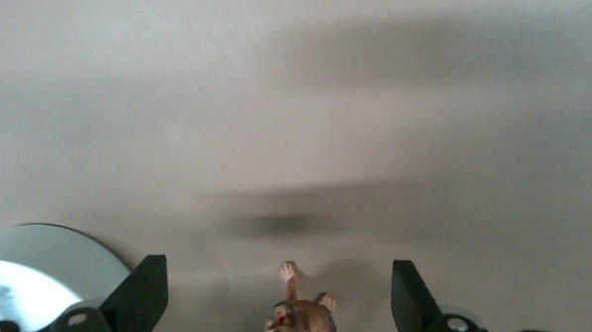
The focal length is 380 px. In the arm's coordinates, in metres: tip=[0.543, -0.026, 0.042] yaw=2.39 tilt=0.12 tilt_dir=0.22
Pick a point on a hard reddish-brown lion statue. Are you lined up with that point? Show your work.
Hard reddish-brown lion statue: pixel (301, 330)
Going straight down, the gripper lands at: (291, 234)
Offset right in the picture ≈ 0.011 m
Offset up in the picture ≈ -0.013 m
Picture right, in the arm's axes = (cos(yaw), sin(yaw)) = (cos(2.39), sin(2.39)) = (-0.731, 0.683)
Picture up, in the arm's axes = (-sin(yaw), cos(yaw)) = (-0.683, -0.731)
Move = offset right × picture right + offset up × picture up = 0.011 × (-0.731, 0.683) + (-0.013) × (-0.683, -0.731) = (0.001, 0.017) m
Target = tip + move = (0.543, -0.026) + (0.001, 0.017) = (0.544, -0.009) m
Length of the move = √(0.001² + 0.017²) = 0.017 m
Lined up (within 0.02 m)? 0.017 < 0.02, so yes
